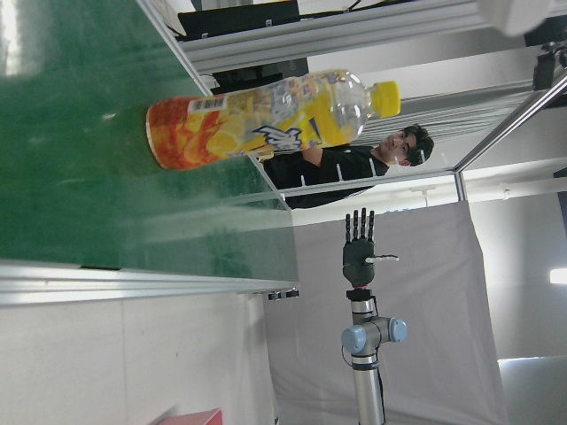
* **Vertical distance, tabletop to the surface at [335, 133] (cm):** 15.8
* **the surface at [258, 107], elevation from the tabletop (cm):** 9.9
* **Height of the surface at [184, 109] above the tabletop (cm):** 3.5
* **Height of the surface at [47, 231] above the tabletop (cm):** 0.0
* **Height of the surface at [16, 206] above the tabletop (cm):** 0.0
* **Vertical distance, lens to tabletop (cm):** 14.6
